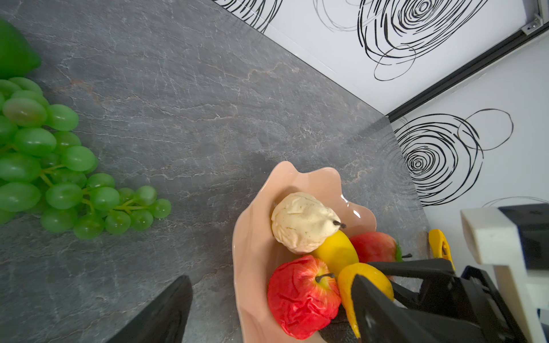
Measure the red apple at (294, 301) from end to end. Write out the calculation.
True span ≈ 7.3 cm
Endpoints: (273, 315), (333, 276)
Apparent span = √((333 - 273)² + (315 - 276)²) = 72 px
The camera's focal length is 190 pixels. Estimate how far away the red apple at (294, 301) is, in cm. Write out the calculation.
Distance = focal length · true span / apparent span = 190 · 7.3 / 72 = 19.3 cm
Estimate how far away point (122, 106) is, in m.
0.218
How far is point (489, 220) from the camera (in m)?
0.131
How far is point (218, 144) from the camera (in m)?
0.272
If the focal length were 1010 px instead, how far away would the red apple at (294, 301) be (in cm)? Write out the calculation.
Distance = focal length · true span / apparent span = 1010 · 7.3 / 72 = 102.4 cm
